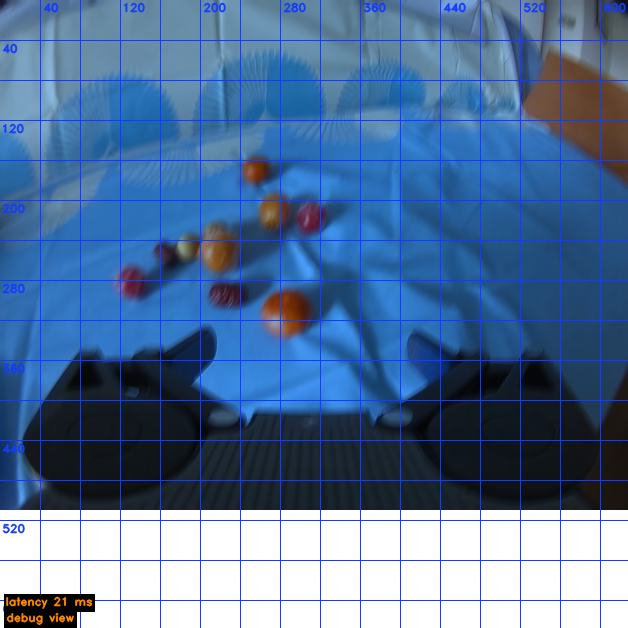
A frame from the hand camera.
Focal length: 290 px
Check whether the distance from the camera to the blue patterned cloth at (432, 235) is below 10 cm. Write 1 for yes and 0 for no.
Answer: 0
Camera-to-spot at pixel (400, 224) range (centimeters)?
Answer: ~30.2 cm
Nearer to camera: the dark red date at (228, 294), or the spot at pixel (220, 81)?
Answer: the dark red date at (228, 294)
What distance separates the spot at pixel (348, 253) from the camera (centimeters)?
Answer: ~27.3 cm
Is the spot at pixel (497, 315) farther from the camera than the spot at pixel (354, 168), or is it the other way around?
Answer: the spot at pixel (354, 168)
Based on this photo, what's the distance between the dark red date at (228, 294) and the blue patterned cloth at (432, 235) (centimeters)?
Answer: ~21.1 cm
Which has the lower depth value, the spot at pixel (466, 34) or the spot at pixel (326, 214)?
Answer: the spot at pixel (326, 214)
